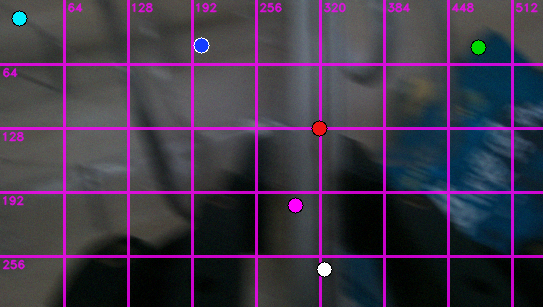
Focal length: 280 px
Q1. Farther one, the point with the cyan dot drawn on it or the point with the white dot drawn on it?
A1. The point with the cyan dot drawn on it.

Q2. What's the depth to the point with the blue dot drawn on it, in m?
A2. Roughly 0.210 m.

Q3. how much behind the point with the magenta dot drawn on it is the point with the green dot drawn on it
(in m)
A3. Roughly 0.119 m.

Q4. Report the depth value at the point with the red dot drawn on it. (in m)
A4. Roughly 0.084 m.

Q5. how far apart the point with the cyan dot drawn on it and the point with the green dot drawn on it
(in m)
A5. Roughly 0.333 m.

